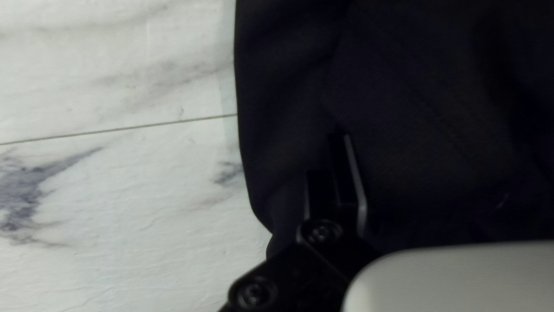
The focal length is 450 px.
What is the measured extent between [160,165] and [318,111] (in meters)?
0.07

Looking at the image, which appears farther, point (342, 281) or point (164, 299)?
point (164, 299)

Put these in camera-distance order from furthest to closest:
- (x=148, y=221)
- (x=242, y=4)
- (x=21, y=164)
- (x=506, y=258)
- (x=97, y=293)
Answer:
1. (x=97, y=293)
2. (x=148, y=221)
3. (x=21, y=164)
4. (x=242, y=4)
5. (x=506, y=258)

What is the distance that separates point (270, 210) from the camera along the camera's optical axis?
0.18m

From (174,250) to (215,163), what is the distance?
0.05 metres

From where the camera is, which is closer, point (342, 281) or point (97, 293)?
point (342, 281)

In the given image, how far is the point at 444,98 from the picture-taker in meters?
0.14

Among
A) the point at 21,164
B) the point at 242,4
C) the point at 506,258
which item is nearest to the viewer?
the point at 506,258

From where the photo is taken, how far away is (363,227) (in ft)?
0.38

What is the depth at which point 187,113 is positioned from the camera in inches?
6.48

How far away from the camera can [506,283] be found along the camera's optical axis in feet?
0.24

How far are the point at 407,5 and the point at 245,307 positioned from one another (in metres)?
0.10

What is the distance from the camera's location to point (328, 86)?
15.1 cm

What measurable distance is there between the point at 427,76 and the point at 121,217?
13.2 cm

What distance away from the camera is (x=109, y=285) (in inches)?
8.30

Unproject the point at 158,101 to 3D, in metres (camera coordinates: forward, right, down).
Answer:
(0.160, -0.042, -0.019)

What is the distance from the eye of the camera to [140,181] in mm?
179

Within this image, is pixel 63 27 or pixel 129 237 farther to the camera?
pixel 129 237

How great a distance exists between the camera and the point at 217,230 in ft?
0.67

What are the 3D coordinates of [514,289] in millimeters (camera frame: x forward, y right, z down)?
(72, 38, 21)

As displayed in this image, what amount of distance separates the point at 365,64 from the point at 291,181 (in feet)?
0.17

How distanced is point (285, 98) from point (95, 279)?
4.93 inches

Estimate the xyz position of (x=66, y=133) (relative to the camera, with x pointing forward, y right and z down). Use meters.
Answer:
(0.160, -0.074, -0.008)
